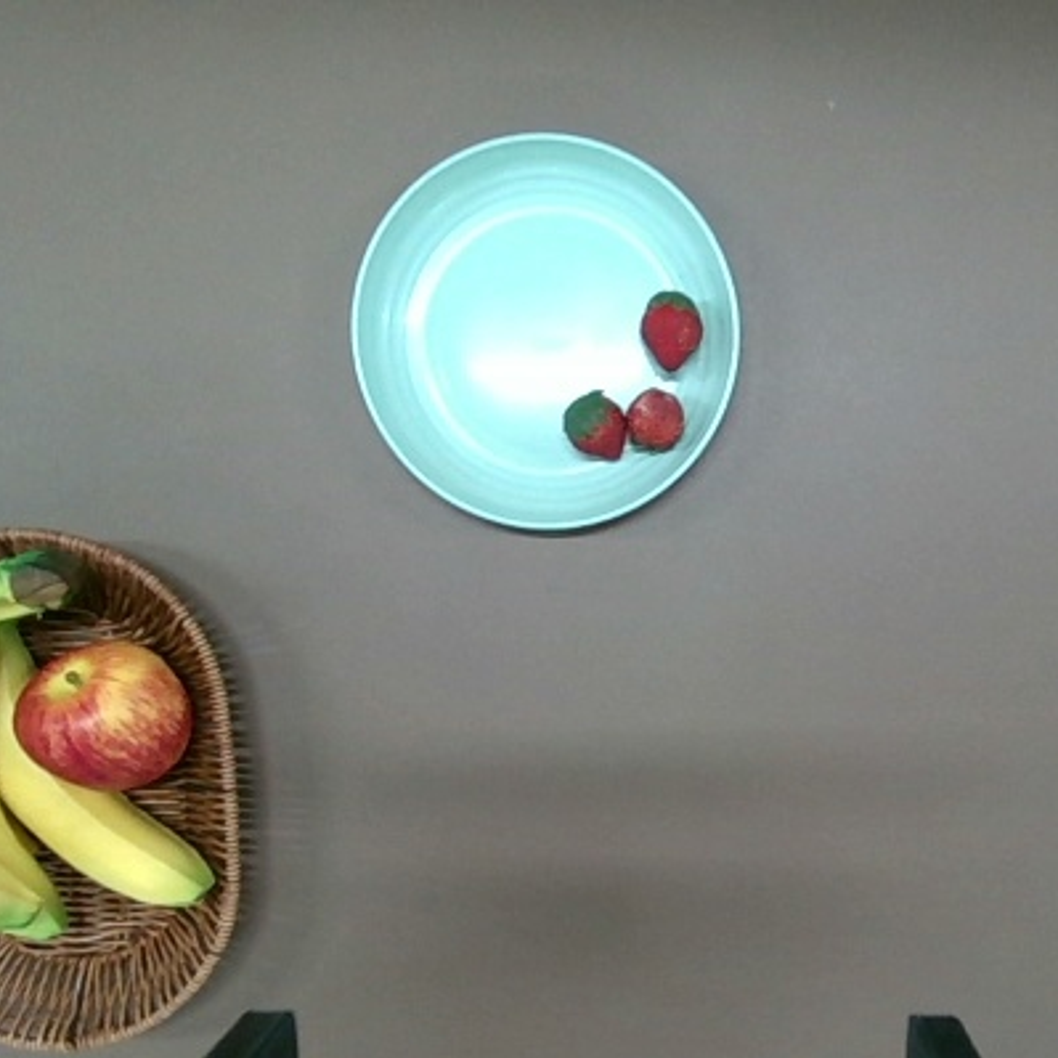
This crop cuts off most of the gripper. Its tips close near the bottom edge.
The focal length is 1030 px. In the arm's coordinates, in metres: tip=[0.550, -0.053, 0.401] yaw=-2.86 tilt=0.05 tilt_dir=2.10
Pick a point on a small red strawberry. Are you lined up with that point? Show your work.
Small red strawberry: at (653, 417)
Going straight down, the gripper lands at: (644, 662)
Error right in the image ≈ 0.007 m
Error up in the image ≈ 0.130 m
Image right, in the arm's axes = (cos(yaw), sin(yaw)) = (cos(-2.86), sin(-2.86)) = (-0.961, -0.278)
Image up, in the arm's axes = (-sin(yaw), cos(yaw)) = (0.278, -0.961)
Move = error right × image right + error up × image up = 0.007 × (-0.961, -0.278) + 0.130 × (0.278, -0.961) = (0.029, -0.127) m
Target = tip + move = (0.550, -0.053) + (0.029, -0.127) = (0.579, -0.180) m
Distance to move = √(0.029² + (-0.127)²) = 0.130 m
Lined up (within 0.02 m)? 0.130 ≥ 0.02, so no
